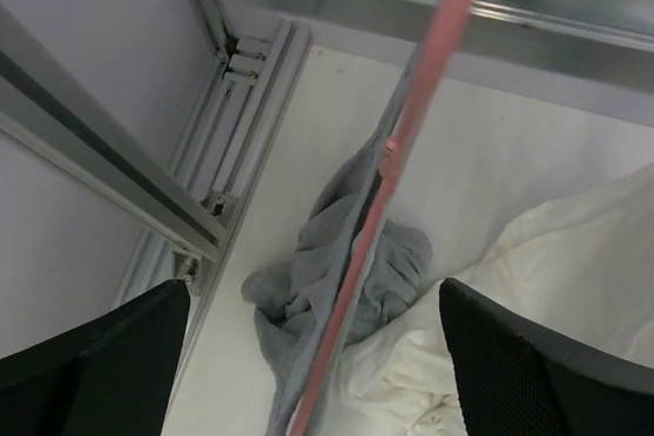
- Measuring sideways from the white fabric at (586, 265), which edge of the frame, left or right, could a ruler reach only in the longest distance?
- left
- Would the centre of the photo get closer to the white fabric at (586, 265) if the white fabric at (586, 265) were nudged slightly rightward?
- no
